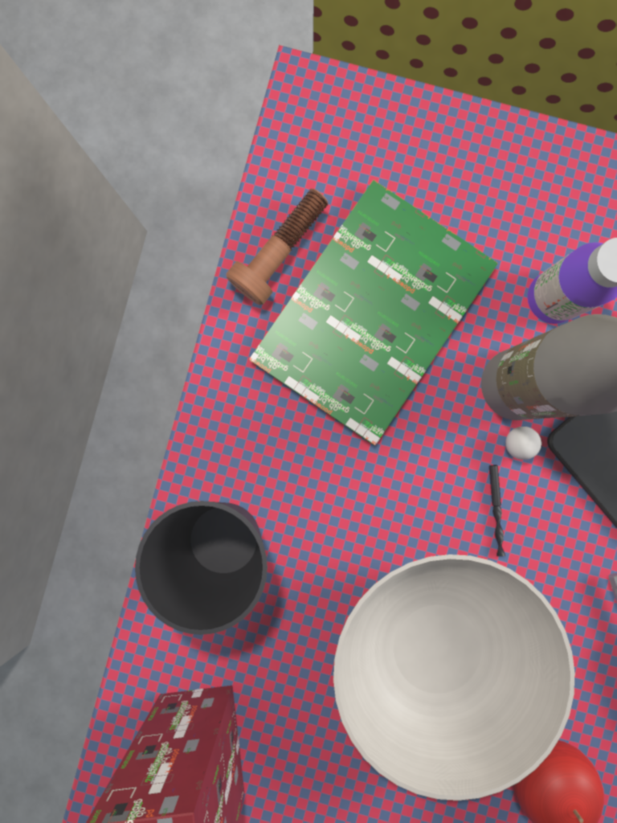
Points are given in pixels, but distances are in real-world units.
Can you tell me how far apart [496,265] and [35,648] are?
3.837 feet

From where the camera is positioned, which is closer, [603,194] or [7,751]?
[603,194]

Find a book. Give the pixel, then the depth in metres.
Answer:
(373, 312), 0.481 metres

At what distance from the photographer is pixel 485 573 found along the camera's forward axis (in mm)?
449

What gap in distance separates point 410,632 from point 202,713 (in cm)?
17.3

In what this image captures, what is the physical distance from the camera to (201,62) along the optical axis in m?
1.250

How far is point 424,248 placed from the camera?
483 millimetres

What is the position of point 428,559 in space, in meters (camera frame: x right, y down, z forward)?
(0.087, 0.107, 0.426)

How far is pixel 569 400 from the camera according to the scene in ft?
1.145

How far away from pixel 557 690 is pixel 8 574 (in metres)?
0.914

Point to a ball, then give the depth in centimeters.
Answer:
[523, 443], 46.2 centimeters

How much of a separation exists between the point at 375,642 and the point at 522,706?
11.9 cm

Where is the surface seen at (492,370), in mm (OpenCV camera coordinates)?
(144, -32, 462)

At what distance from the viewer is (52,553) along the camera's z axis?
3.905 ft

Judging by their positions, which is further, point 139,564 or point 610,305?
point 610,305

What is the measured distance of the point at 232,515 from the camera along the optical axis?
1.580ft

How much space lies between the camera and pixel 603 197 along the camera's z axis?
1.630ft

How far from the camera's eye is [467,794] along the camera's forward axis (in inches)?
16.51

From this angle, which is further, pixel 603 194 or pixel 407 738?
pixel 603 194
